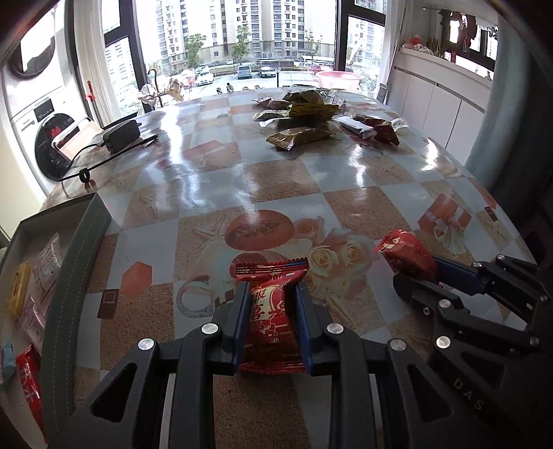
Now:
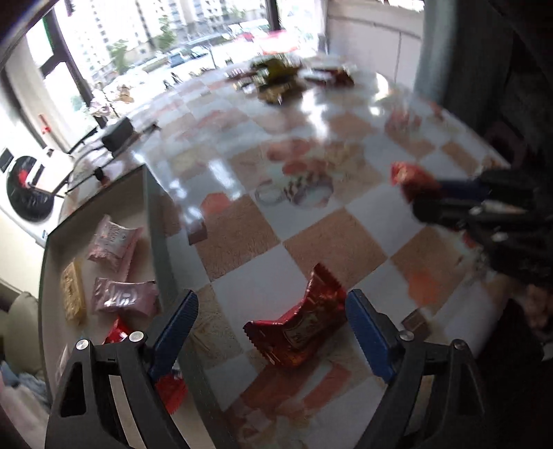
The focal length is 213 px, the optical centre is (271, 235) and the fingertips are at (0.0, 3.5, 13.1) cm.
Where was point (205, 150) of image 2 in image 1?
[169, 194]
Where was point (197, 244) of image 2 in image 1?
[103, 320]
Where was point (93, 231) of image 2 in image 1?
[48, 240]
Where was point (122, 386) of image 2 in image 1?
out of view
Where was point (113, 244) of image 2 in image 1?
[44, 273]
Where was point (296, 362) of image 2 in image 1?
out of view
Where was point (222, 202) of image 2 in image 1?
[142, 282]
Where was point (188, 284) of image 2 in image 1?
[84, 360]
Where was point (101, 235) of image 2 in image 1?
[43, 255]
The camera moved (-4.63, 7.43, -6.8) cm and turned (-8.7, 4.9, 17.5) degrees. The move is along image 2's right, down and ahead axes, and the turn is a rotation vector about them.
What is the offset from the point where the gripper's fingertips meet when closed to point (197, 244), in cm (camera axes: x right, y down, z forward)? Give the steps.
In image 1: (103, 320)
Lens distortion: too large to triangulate
Depth by eye ≈ 18.0 cm
Right of the camera ≈ -6.5 cm
Down from the camera ≈ 0.8 cm
Offset = (right, down, depth) − fingertips = (-6.5, 0.8, 18.0) − (0.0, 3.5, 13.1) = (-6.5, -2.7, 4.9) cm
Between the fingers? no
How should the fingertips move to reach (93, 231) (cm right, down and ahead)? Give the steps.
In image 1: (48, 240)
Lens distortion: too large to triangulate
Depth by eye ≈ 20.2 cm
Right of the camera ≈ -22.9 cm
Down from the camera ≈ -0.5 cm
Offset = (right, down, depth) − fingertips = (-22.9, -0.5, 20.2) − (0.0, 3.5, 13.1) = (-22.9, -4.0, 7.1) cm
Between the fingers? no
